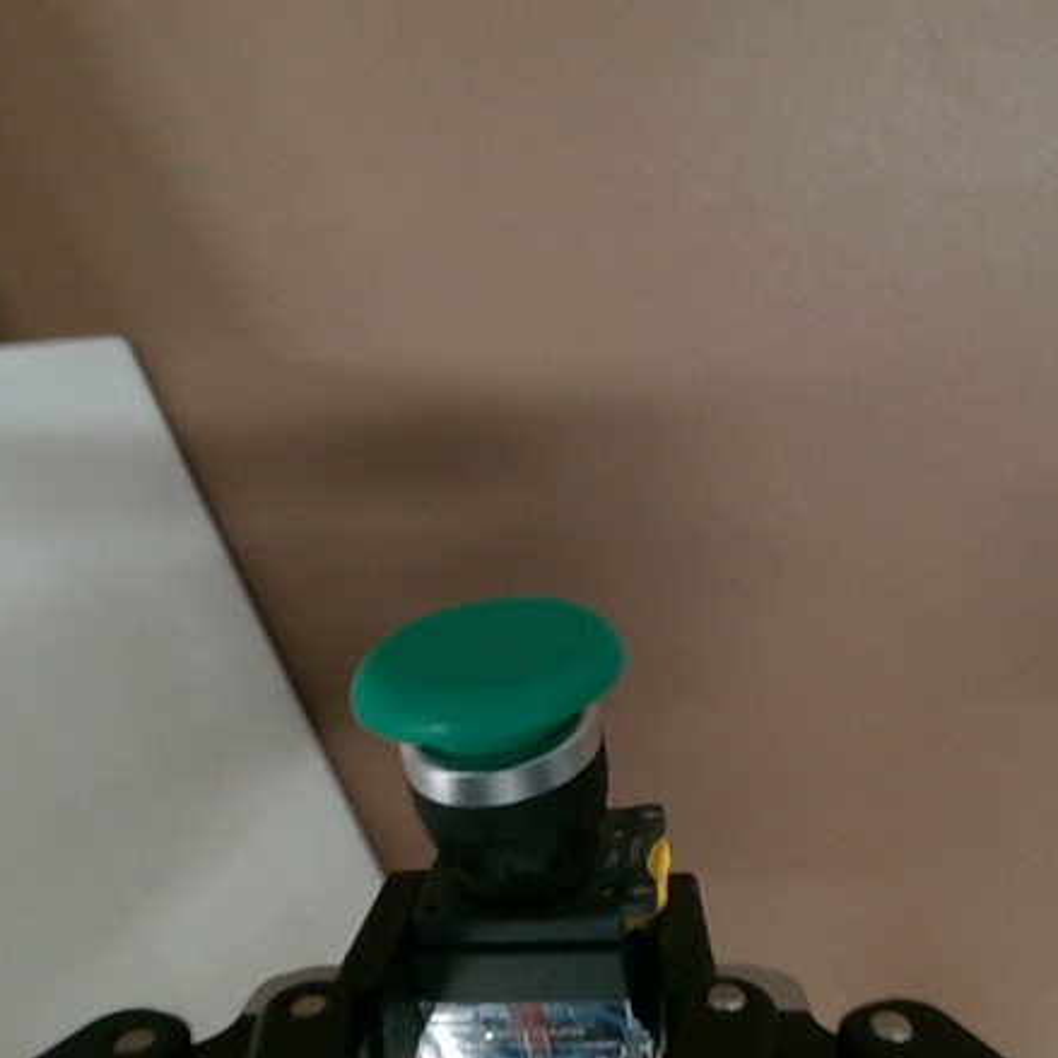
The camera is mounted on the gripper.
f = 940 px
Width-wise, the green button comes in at 36 mm.
